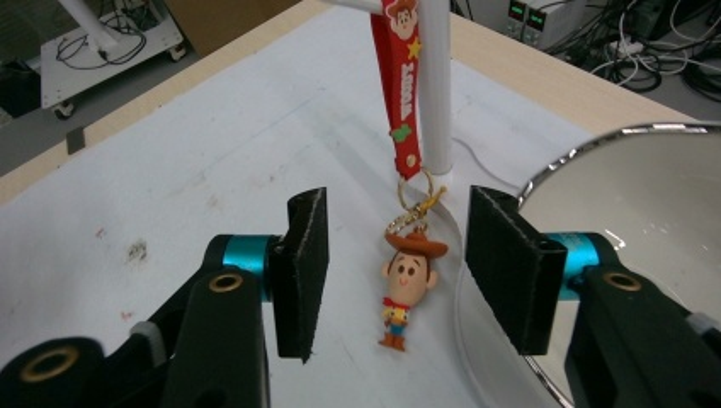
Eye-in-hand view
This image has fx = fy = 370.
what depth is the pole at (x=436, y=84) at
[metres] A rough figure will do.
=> 0.21 m, roughly.
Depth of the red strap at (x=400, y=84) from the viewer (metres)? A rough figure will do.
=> Approximately 0.19 m.
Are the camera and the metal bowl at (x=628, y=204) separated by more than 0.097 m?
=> yes
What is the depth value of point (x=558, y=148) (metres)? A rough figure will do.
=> The camera is 0.28 m from point (x=558, y=148).
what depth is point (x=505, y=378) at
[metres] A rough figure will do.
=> Somewhere near 0.19 m.
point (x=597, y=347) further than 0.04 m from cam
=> yes
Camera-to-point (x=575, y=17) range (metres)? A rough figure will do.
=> The camera is 1.21 m from point (x=575, y=17).
